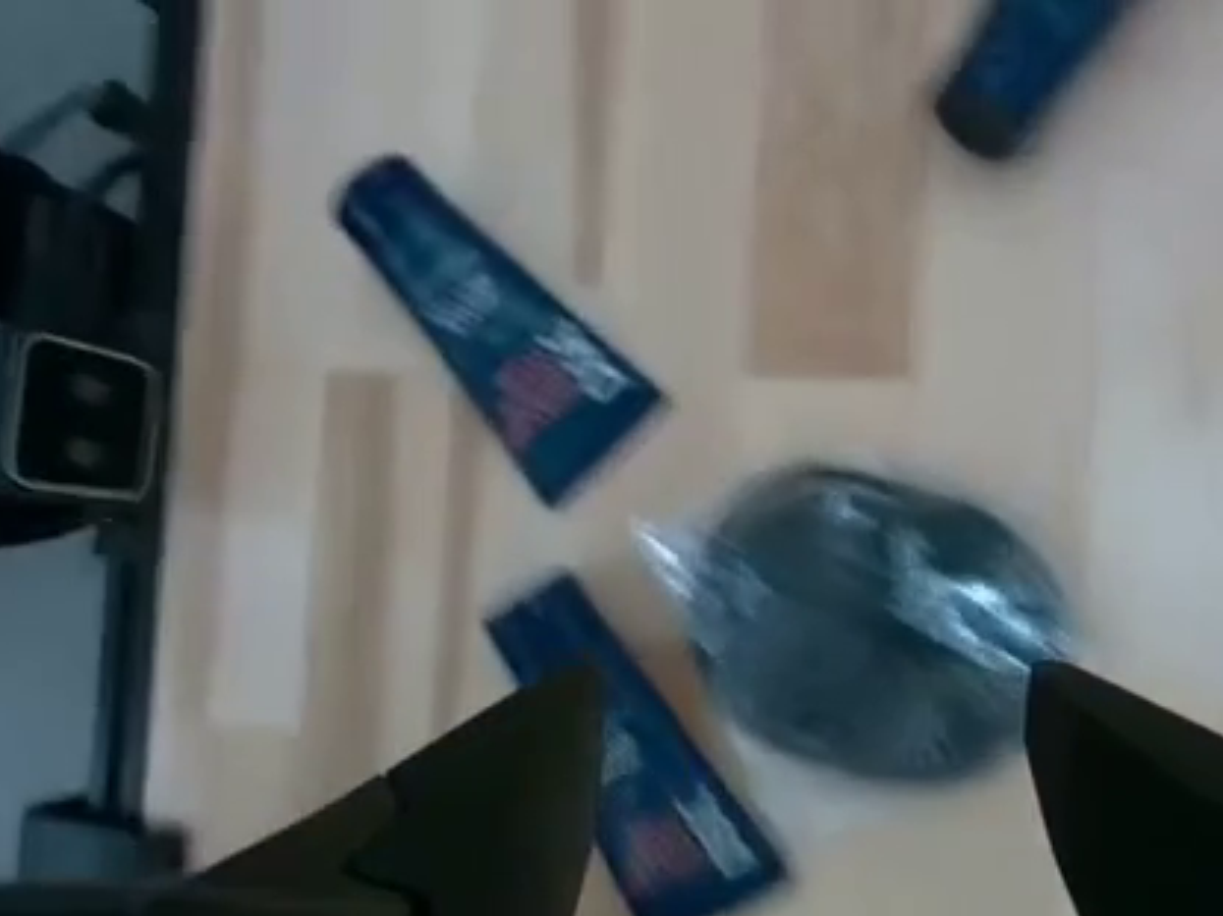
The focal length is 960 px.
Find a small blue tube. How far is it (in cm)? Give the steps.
Location: (558, 393)
Opposite edges: (342, 196), (609, 454)
Size in pixels = sqrt((609 - 342)^2 + (454 - 196)^2) = 371 px
Physical size ≈ 10.6 cm
Depth = focal length * physical size / size in pixels = 960 * 10.6 / 371 = 27.4 cm
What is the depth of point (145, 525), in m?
0.308
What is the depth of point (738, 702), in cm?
25.8
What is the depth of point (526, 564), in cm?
28.2
